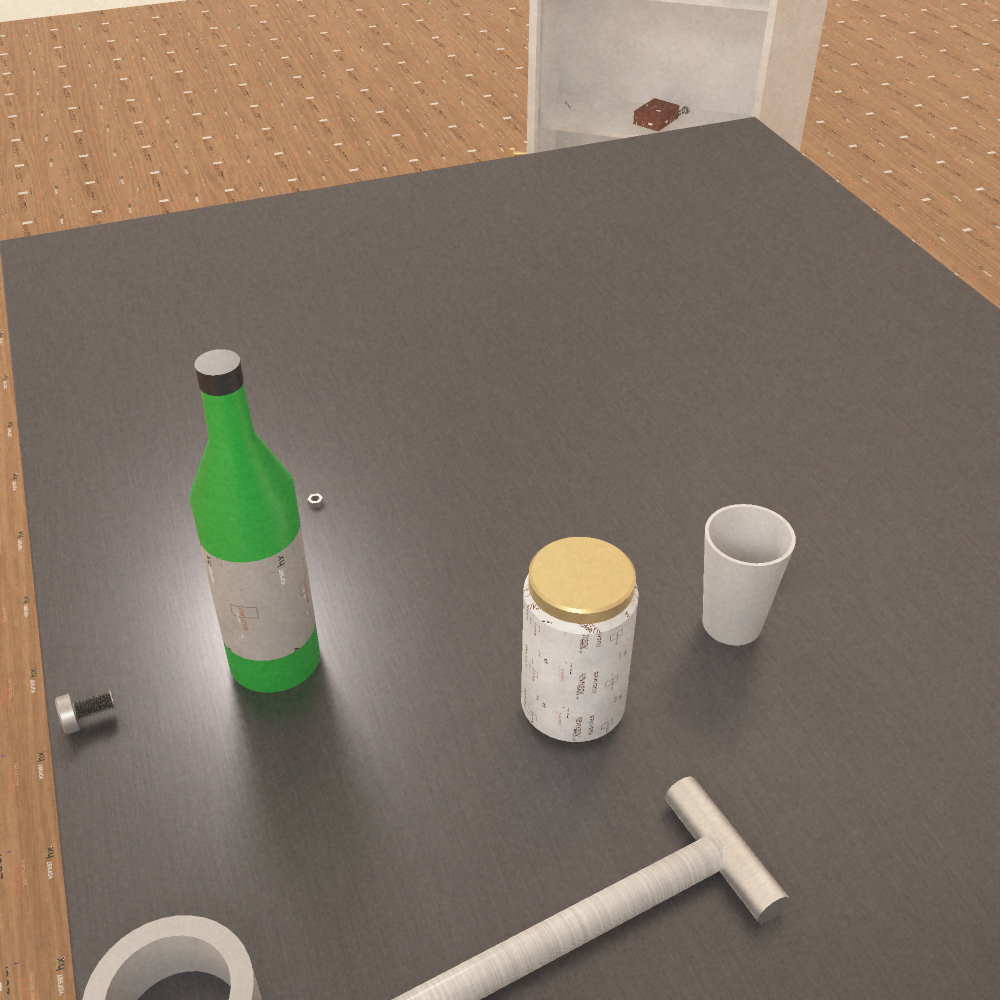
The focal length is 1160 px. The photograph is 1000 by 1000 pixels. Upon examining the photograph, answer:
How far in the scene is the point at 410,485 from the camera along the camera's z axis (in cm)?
113.7

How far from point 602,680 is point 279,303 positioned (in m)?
0.73

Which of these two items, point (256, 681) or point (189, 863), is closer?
point (189, 863)

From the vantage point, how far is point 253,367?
1285mm

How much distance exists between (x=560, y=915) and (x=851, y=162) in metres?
3.39

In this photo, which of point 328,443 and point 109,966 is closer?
point 109,966

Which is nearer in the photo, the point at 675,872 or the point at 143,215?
the point at 675,872

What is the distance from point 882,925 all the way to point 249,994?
426 millimetres

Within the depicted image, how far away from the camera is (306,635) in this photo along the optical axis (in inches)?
36.61

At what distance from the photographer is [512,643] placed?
985mm

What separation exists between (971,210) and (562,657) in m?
3.11

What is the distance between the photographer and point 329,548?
1071mm

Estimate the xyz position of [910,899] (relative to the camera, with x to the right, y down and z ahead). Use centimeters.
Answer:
(28.8, 28.0, 81.1)

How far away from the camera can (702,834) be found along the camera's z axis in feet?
2.71

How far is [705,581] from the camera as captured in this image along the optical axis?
0.96 meters

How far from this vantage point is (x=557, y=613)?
2.677ft

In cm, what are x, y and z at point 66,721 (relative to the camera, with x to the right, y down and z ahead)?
(-33.6, 17.1, 89.5)
